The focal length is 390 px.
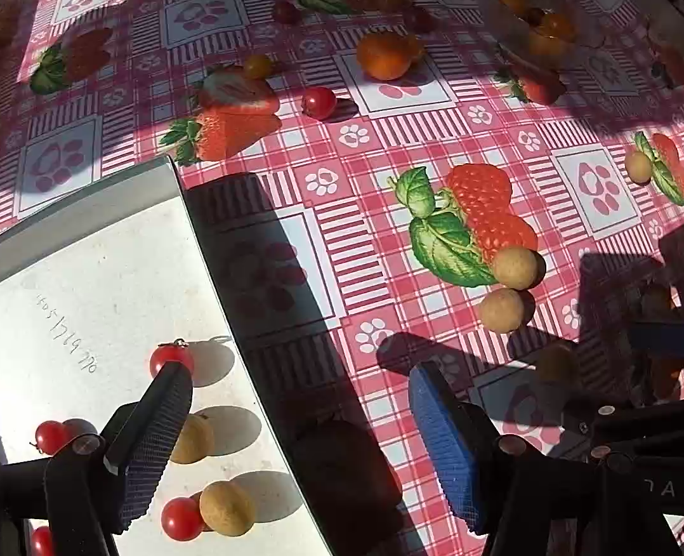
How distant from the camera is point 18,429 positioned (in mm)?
157

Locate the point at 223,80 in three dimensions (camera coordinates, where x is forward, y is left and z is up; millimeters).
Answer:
(240, 81, 139)

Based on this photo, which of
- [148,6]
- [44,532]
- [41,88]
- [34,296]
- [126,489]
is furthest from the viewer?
[148,6]

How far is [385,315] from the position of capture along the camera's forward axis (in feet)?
0.670

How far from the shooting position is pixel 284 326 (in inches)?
7.80

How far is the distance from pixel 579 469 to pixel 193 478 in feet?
0.554

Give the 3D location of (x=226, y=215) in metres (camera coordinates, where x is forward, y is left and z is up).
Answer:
(0.211, 0.065, 0.035)

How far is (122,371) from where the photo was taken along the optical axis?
17.7 cm

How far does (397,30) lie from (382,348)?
25.1 cm

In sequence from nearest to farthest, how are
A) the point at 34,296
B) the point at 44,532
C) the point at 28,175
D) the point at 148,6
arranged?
the point at 44,532
the point at 34,296
the point at 28,175
the point at 148,6

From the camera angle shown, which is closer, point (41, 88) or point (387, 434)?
point (387, 434)

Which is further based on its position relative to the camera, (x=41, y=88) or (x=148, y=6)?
(x=148, y=6)

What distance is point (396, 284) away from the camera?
21.0cm

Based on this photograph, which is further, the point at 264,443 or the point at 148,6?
the point at 148,6

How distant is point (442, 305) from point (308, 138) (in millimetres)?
128

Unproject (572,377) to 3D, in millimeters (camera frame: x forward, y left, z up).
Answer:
(186, -128, -55)

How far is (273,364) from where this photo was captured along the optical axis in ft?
0.629

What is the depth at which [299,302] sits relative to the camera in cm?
20.3

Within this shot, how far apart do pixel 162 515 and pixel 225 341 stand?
3.71 inches

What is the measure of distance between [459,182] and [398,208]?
47mm

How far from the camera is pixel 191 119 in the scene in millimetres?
231

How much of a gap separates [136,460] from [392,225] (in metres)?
0.179

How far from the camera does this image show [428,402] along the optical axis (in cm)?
10.3
